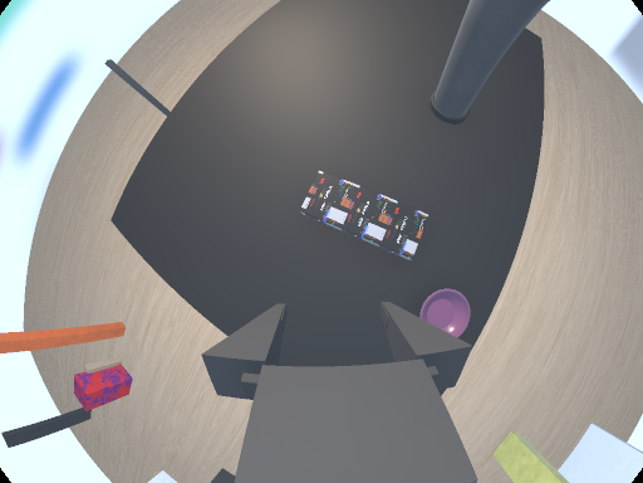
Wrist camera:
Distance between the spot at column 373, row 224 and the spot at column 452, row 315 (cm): 21.5
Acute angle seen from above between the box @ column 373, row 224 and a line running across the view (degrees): 25
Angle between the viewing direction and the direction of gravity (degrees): 11
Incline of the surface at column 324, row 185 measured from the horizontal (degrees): 0
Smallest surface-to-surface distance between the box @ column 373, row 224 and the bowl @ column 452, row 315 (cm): 6.7
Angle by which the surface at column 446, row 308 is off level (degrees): 1
